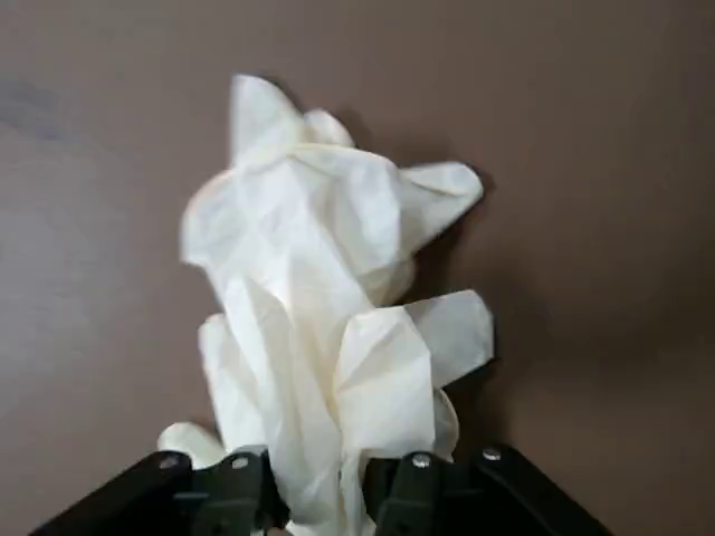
estimated depth of the spot at pixel (648, 491): 18 cm
real distance the crumpled cream disposable gloves at (325, 279) to the spot at pixel (583, 403): 12 cm
distance between the spot at pixel (62, 283) and the spot at pixel (86, 209): 3 cm
the crumpled cream disposable gloves at (325, 279) distance from lens: 14 cm
